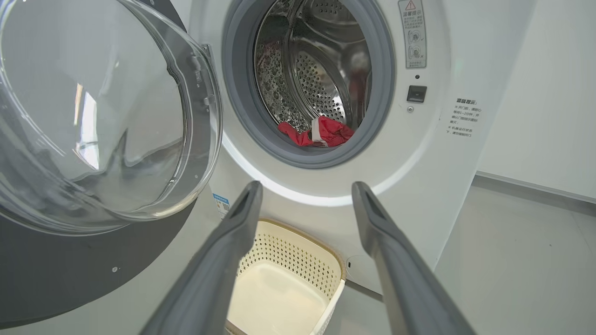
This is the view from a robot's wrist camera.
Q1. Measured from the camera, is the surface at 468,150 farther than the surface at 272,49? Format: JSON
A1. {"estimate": false}

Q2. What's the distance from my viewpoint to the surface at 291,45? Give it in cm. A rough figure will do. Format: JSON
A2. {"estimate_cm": 66}

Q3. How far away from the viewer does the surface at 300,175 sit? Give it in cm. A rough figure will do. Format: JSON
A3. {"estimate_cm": 45}

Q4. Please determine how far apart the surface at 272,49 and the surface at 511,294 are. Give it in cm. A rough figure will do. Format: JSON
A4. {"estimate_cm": 82}

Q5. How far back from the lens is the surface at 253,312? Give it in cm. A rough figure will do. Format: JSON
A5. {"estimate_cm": 47}

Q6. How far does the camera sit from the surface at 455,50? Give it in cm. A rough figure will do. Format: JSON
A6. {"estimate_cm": 23}

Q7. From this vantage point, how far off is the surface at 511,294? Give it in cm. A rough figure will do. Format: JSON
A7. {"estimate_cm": 48}

